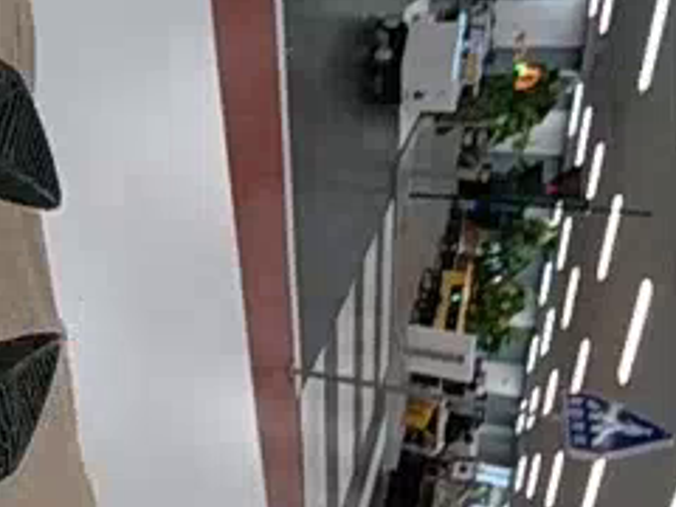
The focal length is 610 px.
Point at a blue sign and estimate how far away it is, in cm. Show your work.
Pixel: (606, 432)
Endpoints: (567, 426), (660, 426)
Span in pixels = 660 - 567 = 93 px
True span ~ 44.3 cm
Distance = focal length * true span / span in pixels = 610 * 44.3 / 93 = 290.6 cm
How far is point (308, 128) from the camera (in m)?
3.641
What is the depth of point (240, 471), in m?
0.699
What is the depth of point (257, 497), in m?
0.760
